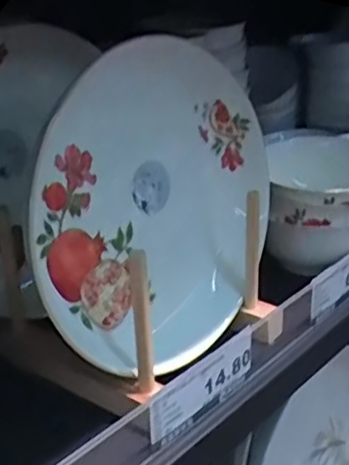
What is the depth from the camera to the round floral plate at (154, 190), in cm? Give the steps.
Edges: (156, 36), (156, 376)
Actual span across the line of sight ≈ 21.7 cm
Span in pixels = 376 − 36 = 340 px
Focal length ≈ 660 px
Distance = focal length × actual span ÷ span in pixels = 660 × 21.7 ÷ 340 = 42.1 cm
